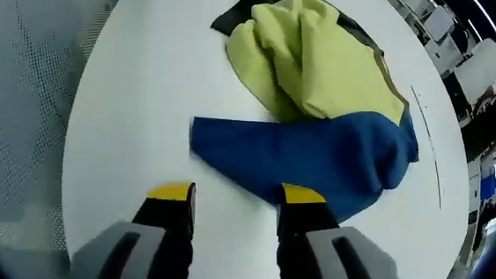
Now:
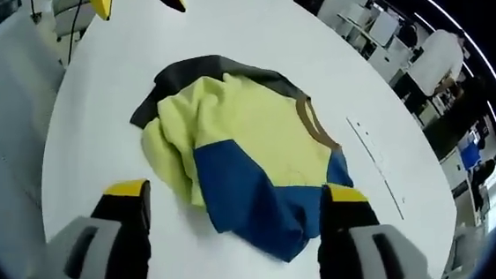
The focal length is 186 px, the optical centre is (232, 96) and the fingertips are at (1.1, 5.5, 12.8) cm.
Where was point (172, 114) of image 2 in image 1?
[269, 18]
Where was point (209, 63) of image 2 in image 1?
out of view
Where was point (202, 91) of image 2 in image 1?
[301, 6]
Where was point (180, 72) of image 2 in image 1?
out of view
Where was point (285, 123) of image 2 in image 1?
[365, 67]
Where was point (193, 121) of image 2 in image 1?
[293, 30]
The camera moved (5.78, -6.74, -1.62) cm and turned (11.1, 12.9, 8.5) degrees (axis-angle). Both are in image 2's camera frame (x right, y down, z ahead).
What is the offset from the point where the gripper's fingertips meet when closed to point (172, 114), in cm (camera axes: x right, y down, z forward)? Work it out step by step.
Same point in image 1: (269, 18)
Lens distortion: too large to triangulate
Depth ≈ 21.3 cm
Right of the camera ≈ -7.2 cm
Down from the camera ≈ 2.2 cm
From the fingertips = (right, down, depth) - fingertips = (-7.2, 2.2, 21.3) - (1.1, 5.5, 12.8) = (-8.3, -3.3, 8.5) cm
Between the fingers? no
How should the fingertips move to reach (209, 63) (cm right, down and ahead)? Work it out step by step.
Same point in image 1: out of view, so can't triangulate
Depth ≈ 29.3 cm
Right of the camera = (x - centre x) * depth / focal length = (209 - 232) * 29.3 / 186 = -3.6 cm
Down from the camera = (y - centre y) * depth / focal length = (63 - 96) * 29.3 / 186 = -5.2 cm
From the fingertips = (right, down, depth) - fingertips = (-3.6, -5.2, 29.3) - (1.1, 5.5, 12.8) = (-4.7, -10.7, 16.5) cm
Between the fingers? no
